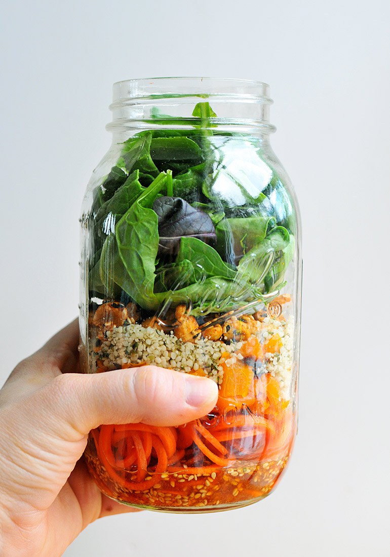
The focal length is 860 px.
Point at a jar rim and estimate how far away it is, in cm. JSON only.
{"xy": [191, 88], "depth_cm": 36.2}
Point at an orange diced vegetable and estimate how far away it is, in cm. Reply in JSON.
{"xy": [235, 376], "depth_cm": 34.7}
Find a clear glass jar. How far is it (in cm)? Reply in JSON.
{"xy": [193, 288], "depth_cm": 34.0}
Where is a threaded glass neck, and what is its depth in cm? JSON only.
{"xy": [185, 99], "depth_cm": 36.3}
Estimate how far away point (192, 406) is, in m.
0.330
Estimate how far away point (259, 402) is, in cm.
35.6
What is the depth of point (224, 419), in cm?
35.0
